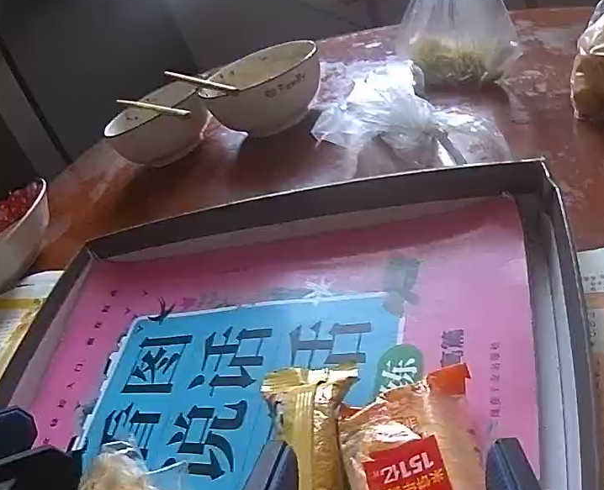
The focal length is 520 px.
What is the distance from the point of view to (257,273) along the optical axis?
0.289m

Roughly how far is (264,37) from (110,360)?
119.1 cm

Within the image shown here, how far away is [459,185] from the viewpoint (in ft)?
0.818

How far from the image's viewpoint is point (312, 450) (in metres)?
0.161

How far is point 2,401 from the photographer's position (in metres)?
0.266

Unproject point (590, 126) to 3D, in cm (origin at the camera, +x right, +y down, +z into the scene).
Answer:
(19.3, -8.9, 31.1)

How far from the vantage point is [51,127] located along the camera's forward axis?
93.1 centimetres

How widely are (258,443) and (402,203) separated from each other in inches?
5.54

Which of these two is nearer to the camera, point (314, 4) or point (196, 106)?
point (196, 106)

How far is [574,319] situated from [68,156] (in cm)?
101.2

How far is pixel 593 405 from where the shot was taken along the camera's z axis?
5.13 inches

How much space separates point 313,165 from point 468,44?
0.164m

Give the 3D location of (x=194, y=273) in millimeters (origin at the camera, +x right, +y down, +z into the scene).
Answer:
(-66, 16, 314)

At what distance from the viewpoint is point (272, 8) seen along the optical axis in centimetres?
125.0

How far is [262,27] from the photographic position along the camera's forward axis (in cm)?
128.8

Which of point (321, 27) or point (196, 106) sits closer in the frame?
point (196, 106)

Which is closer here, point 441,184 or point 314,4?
point 441,184

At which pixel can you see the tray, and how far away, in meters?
(318,203), 0.284 meters

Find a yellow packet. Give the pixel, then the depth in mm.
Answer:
(314,489), 149 mm
